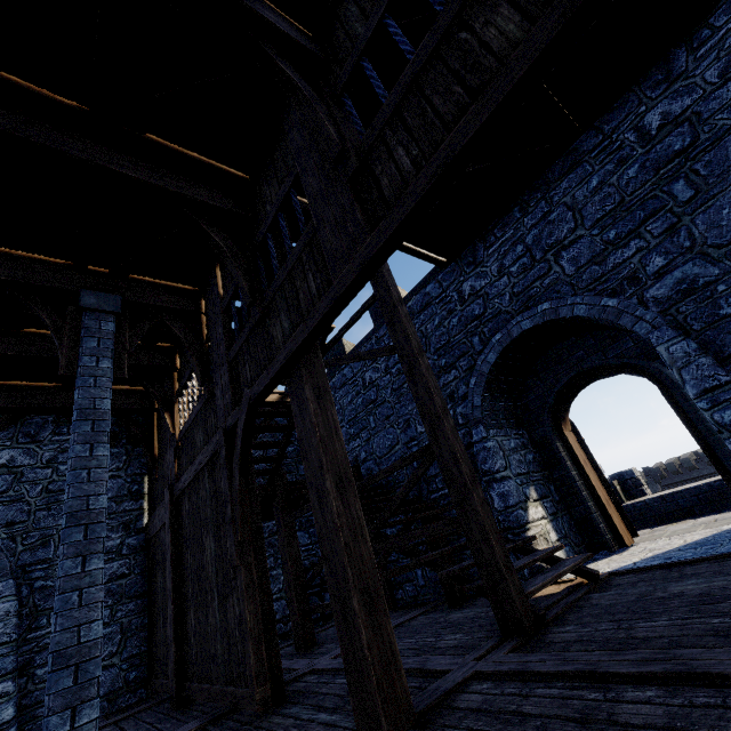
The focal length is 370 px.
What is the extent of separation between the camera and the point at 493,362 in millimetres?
6613

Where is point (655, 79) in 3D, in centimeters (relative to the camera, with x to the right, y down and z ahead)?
(405, -400, 511)

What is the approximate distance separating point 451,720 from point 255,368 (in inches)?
142

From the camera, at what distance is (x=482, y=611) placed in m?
5.27

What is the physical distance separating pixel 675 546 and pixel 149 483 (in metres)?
10.1

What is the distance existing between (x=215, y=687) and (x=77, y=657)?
1772 mm

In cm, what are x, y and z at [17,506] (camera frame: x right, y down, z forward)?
(-696, 282, 732)

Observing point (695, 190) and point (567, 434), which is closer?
point (695, 190)

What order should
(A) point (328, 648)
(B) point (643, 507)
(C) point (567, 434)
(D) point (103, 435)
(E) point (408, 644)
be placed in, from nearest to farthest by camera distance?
(D) point (103, 435) < (E) point (408, 644) < (A) point (328, 648) < (C) point (567, 434) < (B) point (643, 507)

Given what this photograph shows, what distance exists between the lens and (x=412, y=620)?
6180 millimetres

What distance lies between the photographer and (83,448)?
4.25 meters

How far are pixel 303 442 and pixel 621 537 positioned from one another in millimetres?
5965

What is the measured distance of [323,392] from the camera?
368cm

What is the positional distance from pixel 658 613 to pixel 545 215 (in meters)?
5.59

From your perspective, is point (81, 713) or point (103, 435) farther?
point (103, 435)

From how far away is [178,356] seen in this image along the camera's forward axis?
751cm

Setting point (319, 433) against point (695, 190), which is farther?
point (695, 190)

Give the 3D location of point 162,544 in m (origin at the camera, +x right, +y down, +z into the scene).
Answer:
(-3.92, 3.46, 7.07)

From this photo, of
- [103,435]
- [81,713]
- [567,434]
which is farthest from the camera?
[567,434]

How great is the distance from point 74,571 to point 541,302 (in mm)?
7074

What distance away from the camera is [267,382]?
3.96 meters

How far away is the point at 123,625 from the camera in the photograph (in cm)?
730

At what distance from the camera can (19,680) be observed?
6.22 meters
